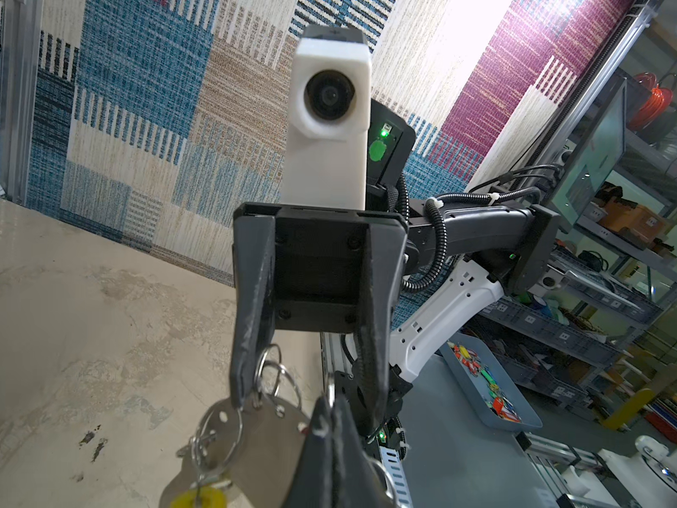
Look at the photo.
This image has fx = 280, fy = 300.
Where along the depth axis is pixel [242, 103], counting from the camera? Approx. 57.1 centimetres
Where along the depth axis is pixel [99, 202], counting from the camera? Approx. 62.5 centimetres
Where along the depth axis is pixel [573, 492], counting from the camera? Approx. 66.4 centimetres
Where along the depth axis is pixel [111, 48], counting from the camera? Approx. 51.0 centimetres
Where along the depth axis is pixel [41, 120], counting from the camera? Approx. 54.6 centimetres
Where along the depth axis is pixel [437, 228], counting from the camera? Approx. 30.1 centimetres
